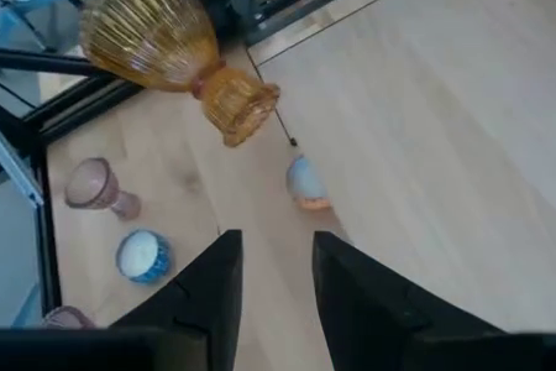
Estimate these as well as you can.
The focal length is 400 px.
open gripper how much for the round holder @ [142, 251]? 65 millimetres
